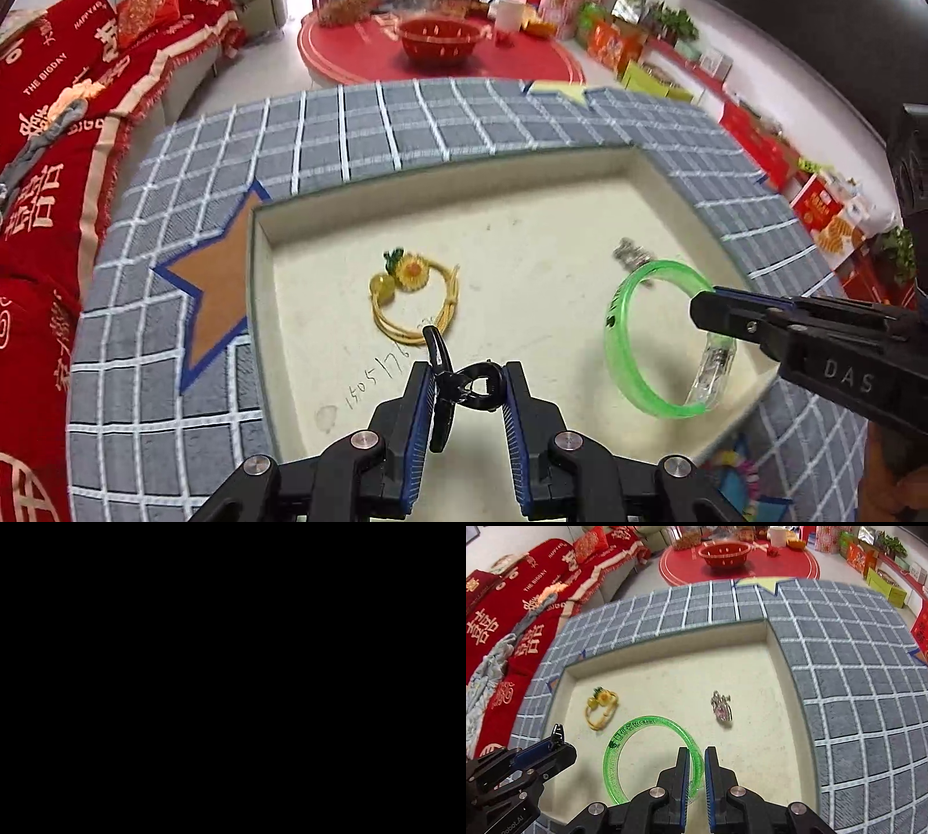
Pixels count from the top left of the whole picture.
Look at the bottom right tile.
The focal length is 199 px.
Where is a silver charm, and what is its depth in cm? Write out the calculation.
Pixel: (721, 708)
Opposite edges: (720, 694), (722, 722)
Size in pixels = √((722 − 720)² + (722 − 694)²) = 28 px
Physical size ≈ 2.6 cm
Distance from the camera = focal length × physical size ÷ size in pixels = 199 × 2.6 ÷ 28 = 18.5 cm
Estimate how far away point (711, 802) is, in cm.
7.1
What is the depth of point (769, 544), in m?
0.64
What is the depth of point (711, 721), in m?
0.19
